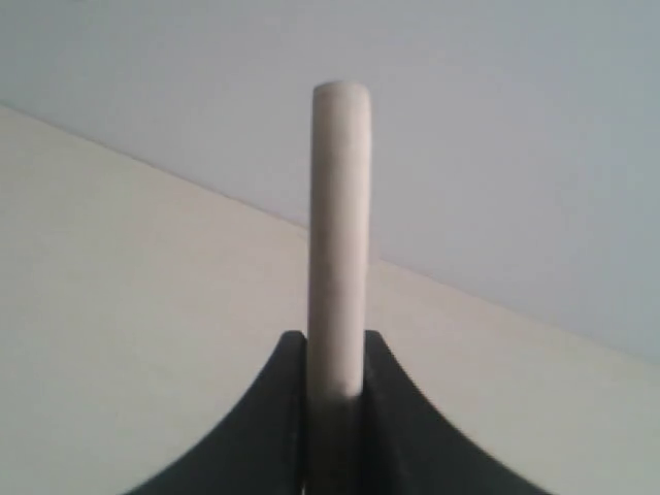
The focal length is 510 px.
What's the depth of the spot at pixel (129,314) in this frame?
33 cm.
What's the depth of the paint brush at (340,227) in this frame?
9 cm.
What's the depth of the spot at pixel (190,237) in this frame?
41 cm.
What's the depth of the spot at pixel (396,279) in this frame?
47 cm.
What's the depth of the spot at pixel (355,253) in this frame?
9 cm.
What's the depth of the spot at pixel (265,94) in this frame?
40 cm.
